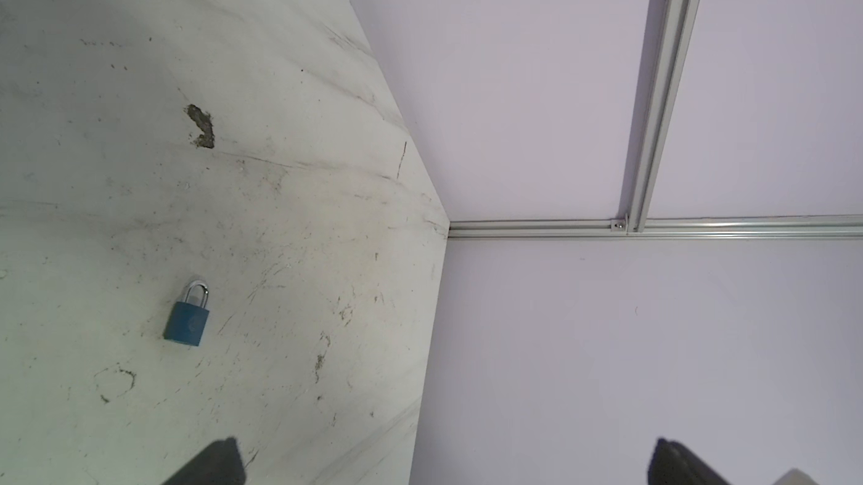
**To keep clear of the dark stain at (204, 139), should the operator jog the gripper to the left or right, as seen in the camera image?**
Right

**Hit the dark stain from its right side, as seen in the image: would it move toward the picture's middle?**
No

